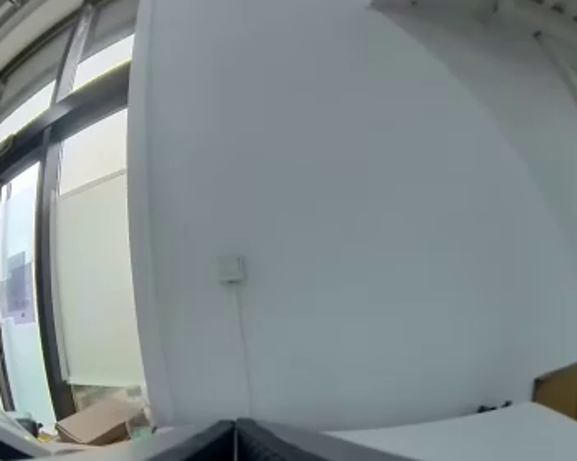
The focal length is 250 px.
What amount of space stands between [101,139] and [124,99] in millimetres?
285

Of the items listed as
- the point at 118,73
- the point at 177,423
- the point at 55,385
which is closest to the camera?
the point at 177,423

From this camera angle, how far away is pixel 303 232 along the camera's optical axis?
77.9 centimetres

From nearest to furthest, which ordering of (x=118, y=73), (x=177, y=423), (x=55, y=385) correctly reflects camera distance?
1. (x=177, y=423)
2. (x=55, y=385)
3. (x=118, y=73)

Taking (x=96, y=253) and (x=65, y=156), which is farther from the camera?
(x=65, y=156)

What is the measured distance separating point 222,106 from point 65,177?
48.74 inches

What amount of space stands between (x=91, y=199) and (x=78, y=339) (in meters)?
0.82

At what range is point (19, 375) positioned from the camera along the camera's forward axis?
90.7 cm

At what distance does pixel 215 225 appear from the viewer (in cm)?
79.3

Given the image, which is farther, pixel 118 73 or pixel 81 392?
pixel 118 73

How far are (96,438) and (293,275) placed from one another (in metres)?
0.76

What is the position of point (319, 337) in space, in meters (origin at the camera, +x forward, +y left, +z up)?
(0.697, -0.101, -0.312)

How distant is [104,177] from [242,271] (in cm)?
110.0

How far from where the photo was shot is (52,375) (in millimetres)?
863

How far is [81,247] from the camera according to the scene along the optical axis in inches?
43.93

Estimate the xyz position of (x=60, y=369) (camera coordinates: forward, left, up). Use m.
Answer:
(0.910, 1.305, -0.744)

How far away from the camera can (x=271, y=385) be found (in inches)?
26.03

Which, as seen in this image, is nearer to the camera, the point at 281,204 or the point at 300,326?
the point at 300,326

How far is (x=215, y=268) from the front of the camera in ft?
2.49

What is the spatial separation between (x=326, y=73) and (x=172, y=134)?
615 mm

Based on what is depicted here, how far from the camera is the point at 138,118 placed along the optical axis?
0.91m

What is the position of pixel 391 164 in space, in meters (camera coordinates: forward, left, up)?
(0.828, -0.334, 0.221)

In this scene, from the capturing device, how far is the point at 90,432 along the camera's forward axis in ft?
1.34
